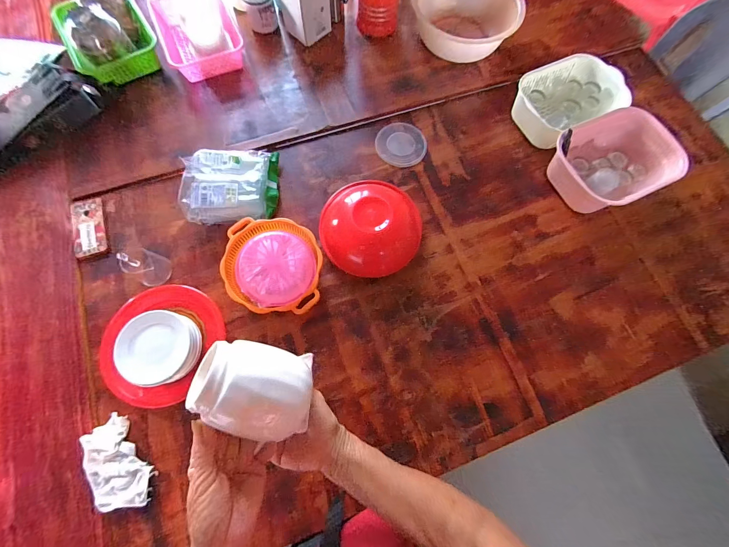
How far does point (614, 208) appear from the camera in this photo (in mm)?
844

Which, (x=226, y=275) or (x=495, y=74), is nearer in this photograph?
(x=226, y=275)

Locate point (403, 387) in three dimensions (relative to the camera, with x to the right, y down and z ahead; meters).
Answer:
(0.087, 0.258, 0.697)

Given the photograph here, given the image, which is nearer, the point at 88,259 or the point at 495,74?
the point at 88,259

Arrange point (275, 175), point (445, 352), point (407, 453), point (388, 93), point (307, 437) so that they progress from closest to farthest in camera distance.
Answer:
point (307, 437) < point (407, 453) < point (445, 352) < point (275, 175) < point (388, 93)

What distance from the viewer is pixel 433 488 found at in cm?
34.0

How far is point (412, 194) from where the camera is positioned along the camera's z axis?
2.750 ft

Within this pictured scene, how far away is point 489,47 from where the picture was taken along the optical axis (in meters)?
0.936

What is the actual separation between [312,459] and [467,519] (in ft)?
0.568

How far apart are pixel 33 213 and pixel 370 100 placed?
3.068 feet

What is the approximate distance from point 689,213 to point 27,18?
2.081 m

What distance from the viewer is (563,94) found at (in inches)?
33.76

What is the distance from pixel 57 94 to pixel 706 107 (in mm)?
1885

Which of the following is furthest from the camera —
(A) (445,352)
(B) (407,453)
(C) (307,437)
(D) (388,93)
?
(D) (388,93)

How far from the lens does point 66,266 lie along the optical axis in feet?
2.442

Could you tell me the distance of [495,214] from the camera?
820 mm

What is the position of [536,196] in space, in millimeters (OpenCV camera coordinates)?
(466, -210, 839)

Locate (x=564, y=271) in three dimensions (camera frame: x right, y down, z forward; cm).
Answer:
(48.6, -0.5, 75.3)

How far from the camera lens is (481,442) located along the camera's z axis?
0.668 metres

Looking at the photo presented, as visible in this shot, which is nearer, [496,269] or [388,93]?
[496,269]

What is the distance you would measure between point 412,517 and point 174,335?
0.559 meters

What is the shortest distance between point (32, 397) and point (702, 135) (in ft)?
5.724

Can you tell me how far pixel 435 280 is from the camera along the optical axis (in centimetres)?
76.7
